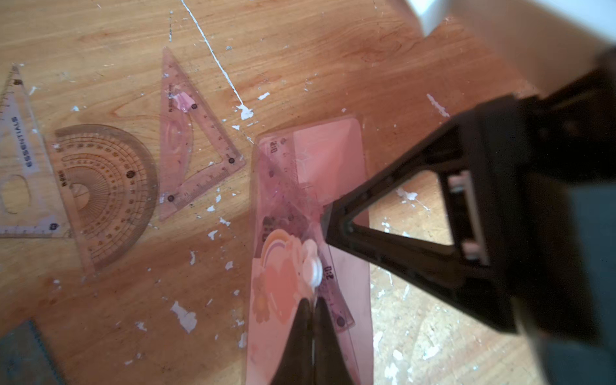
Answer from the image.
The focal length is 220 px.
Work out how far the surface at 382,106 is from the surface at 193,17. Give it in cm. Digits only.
18.3

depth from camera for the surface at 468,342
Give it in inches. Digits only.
6.3

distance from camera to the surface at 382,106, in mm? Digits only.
194

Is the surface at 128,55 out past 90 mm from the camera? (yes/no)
Yes

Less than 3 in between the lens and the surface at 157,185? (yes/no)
No

